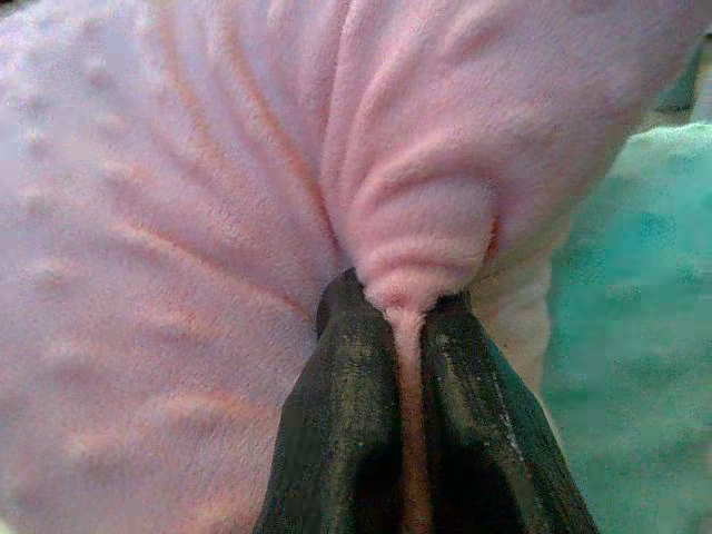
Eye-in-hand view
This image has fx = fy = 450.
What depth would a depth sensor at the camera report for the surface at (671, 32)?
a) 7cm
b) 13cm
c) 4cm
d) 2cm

a

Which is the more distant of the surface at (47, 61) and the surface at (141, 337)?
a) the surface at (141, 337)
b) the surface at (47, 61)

b

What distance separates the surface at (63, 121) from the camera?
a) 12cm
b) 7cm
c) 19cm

a

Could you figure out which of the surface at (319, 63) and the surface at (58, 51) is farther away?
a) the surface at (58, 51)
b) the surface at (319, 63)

a

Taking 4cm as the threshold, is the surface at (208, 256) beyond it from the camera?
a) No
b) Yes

b

